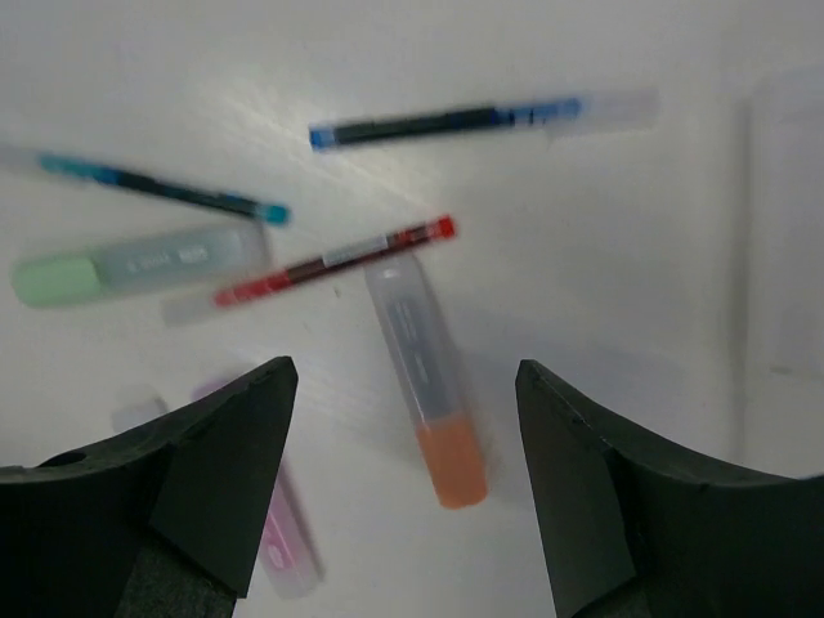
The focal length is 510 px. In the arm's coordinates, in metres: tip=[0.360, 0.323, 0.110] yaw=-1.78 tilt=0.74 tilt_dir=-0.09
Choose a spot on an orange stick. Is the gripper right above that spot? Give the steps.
Orange stick: pixel (428, 386)
Spot straight below the gripper: (431, 322)
Gap right in the image: about -0.002 m
Gap up in the image: about -0.031 m
Image right, in the arm's axes = (cos(yaw), sin(yaw)) = (cos(-1.78), sin(-1.78)) = (-0.208, -0.978)
Image up, in the arm's axes = (-sin(yaw), cos(yaw)) = (0.978, -0.208)
Move = gap right * image right + gap up * image up = -0.002 * (-0.208, -0.978) + (-0.031) * (0.978, -0.208) = (-0.030, 0.008) m
New position = tip + move = (0.360, 0.323) + (-0.030, 0.008) = (0.330, 0.331) m
Length of the move = sqrt((-0.030)^2 + 0.008^2) = 0.031 m
Lined up (within 0.02 m)? 0.031 >= 0.02, so no
